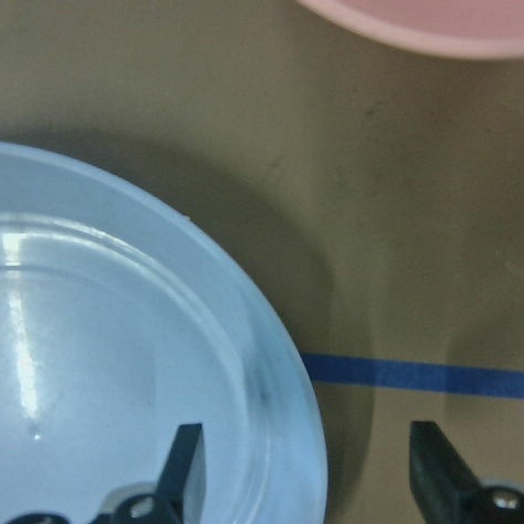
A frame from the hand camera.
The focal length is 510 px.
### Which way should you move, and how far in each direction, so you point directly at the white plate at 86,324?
7.0 cm to the left and 3.9 cm up

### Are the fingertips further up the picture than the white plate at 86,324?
no

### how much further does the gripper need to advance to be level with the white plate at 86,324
0.7 cm

